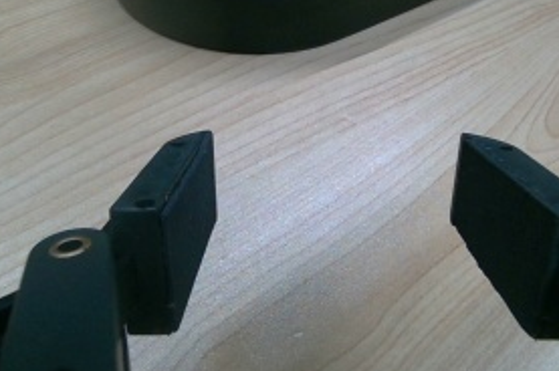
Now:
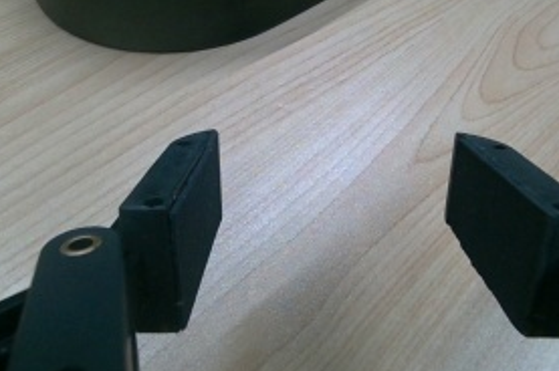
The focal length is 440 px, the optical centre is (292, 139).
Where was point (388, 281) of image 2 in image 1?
[447, 303]
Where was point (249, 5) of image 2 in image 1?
[321, 15]
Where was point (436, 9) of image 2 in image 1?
[503, 37]
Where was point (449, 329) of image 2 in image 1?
[508, 361]
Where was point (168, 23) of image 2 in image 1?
[242, 24]
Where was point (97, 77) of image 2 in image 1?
[168, 70]
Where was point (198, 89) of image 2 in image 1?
[265, 92]
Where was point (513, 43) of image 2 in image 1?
out of view
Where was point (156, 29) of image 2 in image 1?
[230, 29]
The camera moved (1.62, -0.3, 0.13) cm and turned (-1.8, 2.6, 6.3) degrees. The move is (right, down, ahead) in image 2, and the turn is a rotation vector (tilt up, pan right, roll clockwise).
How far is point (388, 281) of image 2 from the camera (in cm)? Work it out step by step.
In image 1: (447, 303)
Lens distortion: small
Corrected for the turn = (447, 303) rotated by (1.8, -2.6, -6.3) degrees = (439, 269)
Shift in x = 439 - 388 = 51 px
Pixels from centre = 439 - 292 = 147 px
Depth = (focal length · move right - pixels from centre · move ahead) / shift = (440 · 1.62 - 147 · 0.13) / 51 = (712.8 - 19.11) / 51 = 693.69 / 51 = 13.6 cm
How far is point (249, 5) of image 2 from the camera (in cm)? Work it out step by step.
In image 1: (321, 15)
Lens distortion: small
Corrected for the turn = (321, 15) rotated by (1.8, -2.6, -6.3) degrees = (287, -1)
Shift in x = 287 - 249 = 38 px
Pixels from centre = 287 - 292 = -5 px
Depth = (focal length · move right - pixels from centre · move ahead) / shift = (440 · 1.62 - (-5) · 0.13) / 38 = (712.8 - (-0.65)) / 38 = 713.45 / 38 = 18.8 cm
